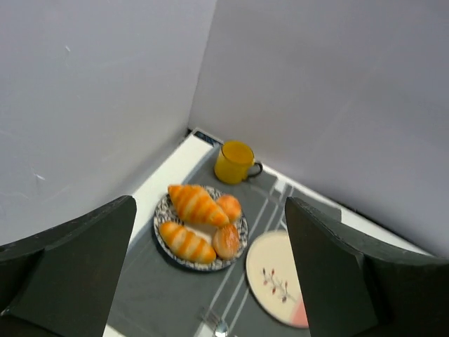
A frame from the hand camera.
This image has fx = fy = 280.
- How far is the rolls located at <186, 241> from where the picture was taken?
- Around 54.6 centimeters.
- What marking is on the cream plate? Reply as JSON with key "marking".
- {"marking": "a branch-like design with a pinkish-red patch near the edge"}
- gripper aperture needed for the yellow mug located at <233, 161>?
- roughly 11.2 centimeters
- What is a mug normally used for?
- It is used for drinking beverages such as coffee or tea.
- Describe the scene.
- A plate of bread and pastries sits on a gray surface with white edges, next to a yellow mug and a cream plate with a branch-like design. Plain gray walls or panels rise behind them. Two dark gripper fingers reach in from the bottom of the view.
